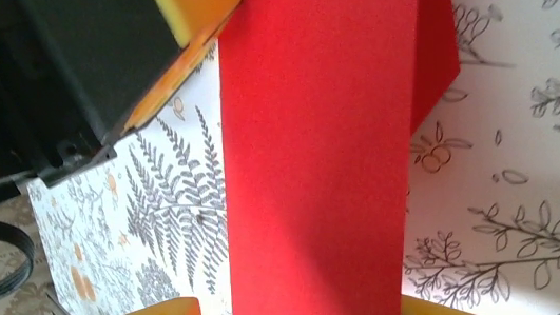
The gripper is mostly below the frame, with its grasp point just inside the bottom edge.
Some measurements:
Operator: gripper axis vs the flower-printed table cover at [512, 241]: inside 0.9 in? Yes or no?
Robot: no
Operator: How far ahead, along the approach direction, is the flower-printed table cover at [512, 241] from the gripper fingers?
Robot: 1.0 cm
